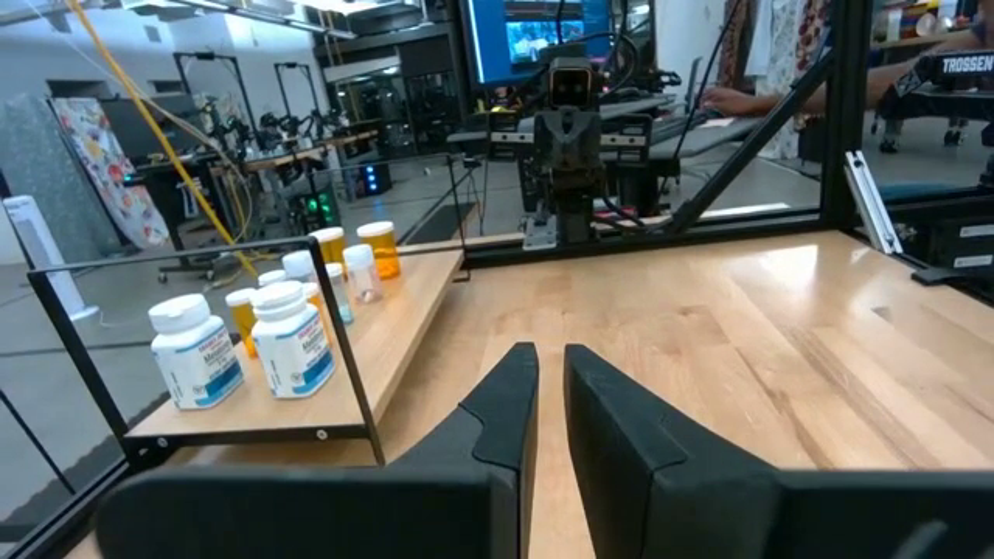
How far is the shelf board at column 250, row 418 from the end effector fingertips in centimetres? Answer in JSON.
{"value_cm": 33.8}
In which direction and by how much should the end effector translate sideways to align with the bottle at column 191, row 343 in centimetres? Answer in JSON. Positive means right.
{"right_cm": -24.5}
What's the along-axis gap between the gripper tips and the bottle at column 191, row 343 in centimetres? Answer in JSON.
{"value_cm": 24.3}
